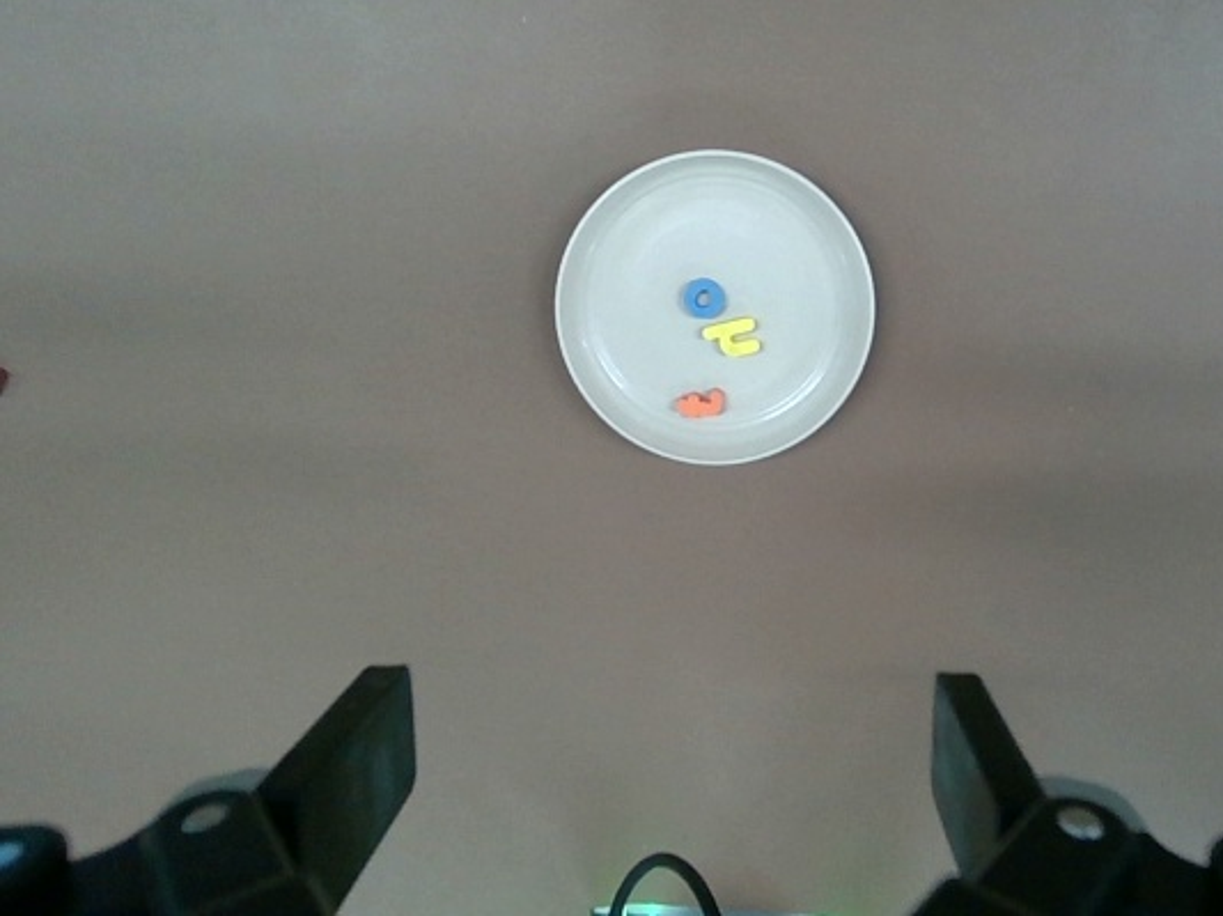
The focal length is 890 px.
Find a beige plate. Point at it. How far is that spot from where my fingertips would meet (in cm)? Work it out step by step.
Where the fingertips would meet: at (681, 692), depth ≈ 16.4 cm
Beige plate: at (620, 219), depth ≈ 55.5 cm
Forward = object depth - fingertip depth = 55.5 - 16.4 = 39.1 cm
Right of the fingertips ≈ -6.4 cm
Down from the fingertips ≈ -15.3 cm
Total distance = √(forward² + right² + down²) = √(39.1² + (-6.4)² + (-15.3)²) = 42.5 cm
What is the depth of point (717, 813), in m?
0.668
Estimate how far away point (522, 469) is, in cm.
60.7
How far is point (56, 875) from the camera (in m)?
0.101
